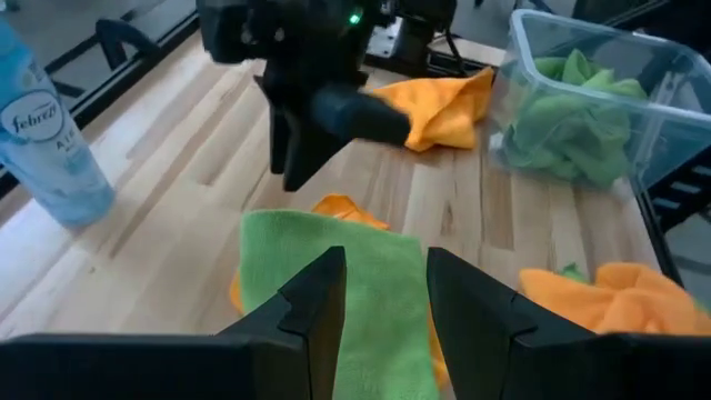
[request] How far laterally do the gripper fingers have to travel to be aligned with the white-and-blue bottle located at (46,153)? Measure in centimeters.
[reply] 26.4 centimeters to the left.
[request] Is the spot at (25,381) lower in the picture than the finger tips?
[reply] Yes.
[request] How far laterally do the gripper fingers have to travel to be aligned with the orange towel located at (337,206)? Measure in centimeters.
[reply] 3.5 centimeters to the left.
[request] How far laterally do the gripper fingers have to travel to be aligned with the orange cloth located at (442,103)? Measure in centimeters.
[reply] 10.8 centimeters to the right.
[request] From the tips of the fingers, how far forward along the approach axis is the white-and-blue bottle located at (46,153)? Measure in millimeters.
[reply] 188 millimeters.
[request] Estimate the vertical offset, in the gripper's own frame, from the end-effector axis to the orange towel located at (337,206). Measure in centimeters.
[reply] 8.5 centimeters down.
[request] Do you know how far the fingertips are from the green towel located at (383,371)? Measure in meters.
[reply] 0.209 meters.
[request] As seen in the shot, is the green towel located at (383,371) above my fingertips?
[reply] No.
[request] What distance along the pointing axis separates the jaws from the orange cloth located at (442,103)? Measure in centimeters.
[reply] 43.0 centimeters.
